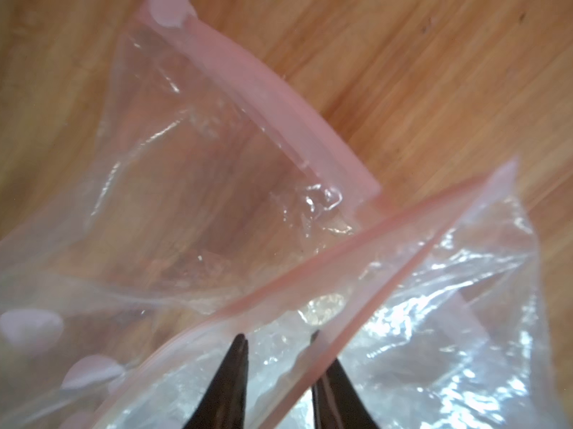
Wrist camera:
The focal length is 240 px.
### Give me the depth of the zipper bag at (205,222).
0.133 metres or so.

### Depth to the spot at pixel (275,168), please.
Looks like 0.124 metres.

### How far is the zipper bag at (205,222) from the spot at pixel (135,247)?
Looks like 0.045 metres.

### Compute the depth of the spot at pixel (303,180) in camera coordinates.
Close to 0.122 metres.

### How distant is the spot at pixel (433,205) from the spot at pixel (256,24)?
About 0.116 metres, straight-line.

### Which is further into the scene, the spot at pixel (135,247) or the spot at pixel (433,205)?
Probably the spot at pixel (135,247).

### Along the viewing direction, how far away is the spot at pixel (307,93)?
Depth: 0.115 metres.

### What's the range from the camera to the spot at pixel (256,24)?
Depth: 0.111 metres.

